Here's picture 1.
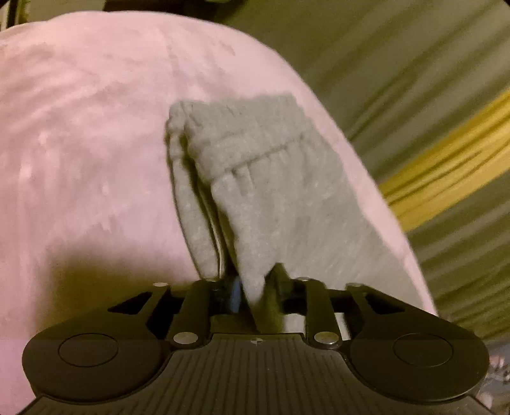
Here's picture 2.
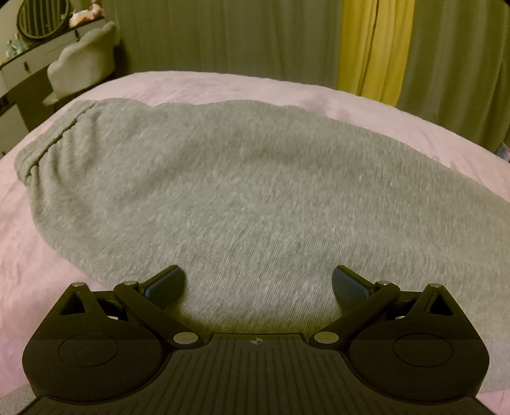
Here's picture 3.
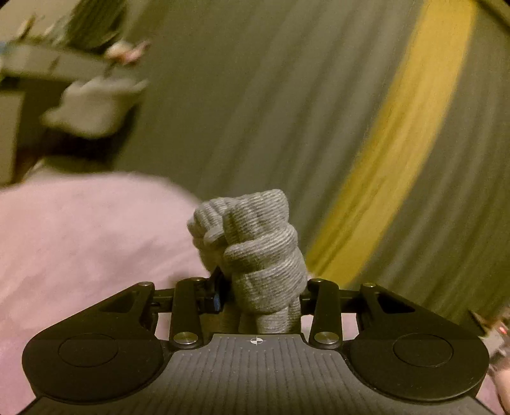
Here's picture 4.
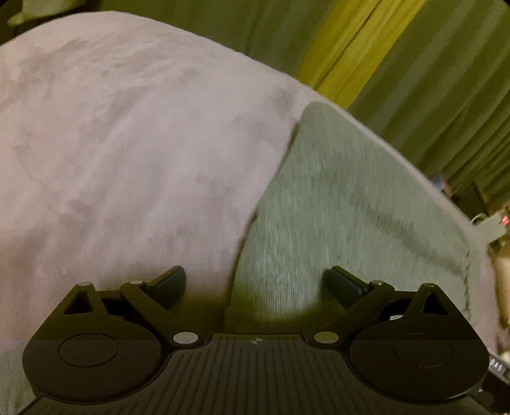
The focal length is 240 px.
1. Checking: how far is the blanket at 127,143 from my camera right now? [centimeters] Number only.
18.5
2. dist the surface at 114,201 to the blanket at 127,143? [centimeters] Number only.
6.2
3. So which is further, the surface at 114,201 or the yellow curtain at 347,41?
yellow curtain at 347,41
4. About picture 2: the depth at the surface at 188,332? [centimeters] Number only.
6.3
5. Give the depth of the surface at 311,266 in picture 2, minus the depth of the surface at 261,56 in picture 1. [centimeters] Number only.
-23.5
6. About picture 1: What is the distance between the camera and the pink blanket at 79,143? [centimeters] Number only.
13.6
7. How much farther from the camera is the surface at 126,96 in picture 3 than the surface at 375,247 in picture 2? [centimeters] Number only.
86.5
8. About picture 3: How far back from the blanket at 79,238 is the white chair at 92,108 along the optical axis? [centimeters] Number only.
64.4
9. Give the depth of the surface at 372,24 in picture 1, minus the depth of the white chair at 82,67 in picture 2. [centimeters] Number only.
-13.0
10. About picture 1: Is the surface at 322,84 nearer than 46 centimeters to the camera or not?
No.
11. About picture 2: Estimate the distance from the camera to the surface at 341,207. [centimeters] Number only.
18.1
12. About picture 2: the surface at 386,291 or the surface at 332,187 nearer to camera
surface at 386,291
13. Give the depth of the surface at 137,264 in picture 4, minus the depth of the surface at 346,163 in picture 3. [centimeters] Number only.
-96.5
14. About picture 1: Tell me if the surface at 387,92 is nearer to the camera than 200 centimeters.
Yes.
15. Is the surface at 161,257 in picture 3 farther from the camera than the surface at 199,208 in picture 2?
Yes.
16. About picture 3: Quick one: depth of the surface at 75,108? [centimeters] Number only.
86.9
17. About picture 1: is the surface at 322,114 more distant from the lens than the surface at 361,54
No.
